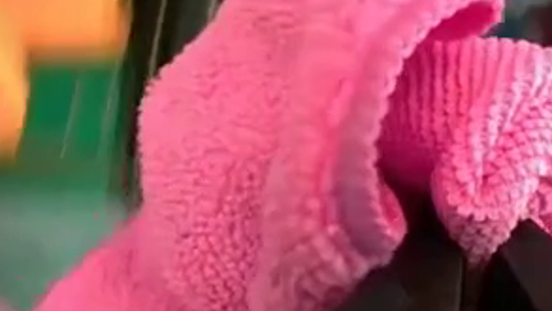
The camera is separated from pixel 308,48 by 9.1 cm.
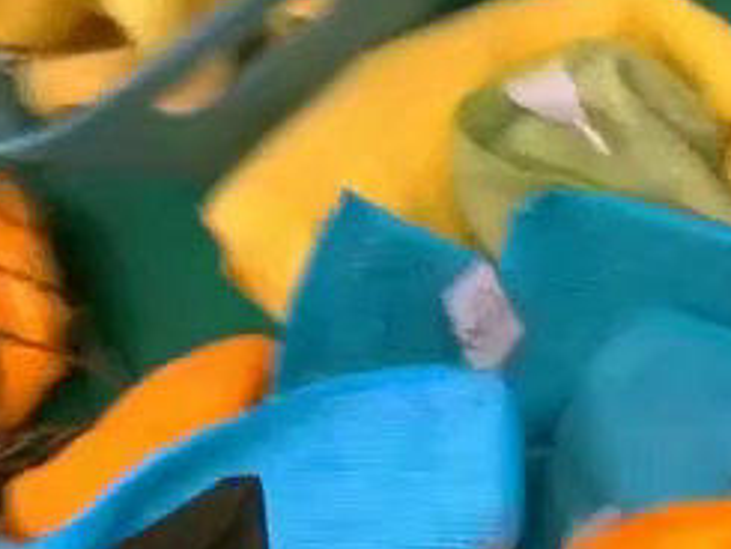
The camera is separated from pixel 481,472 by 25.2 cm.
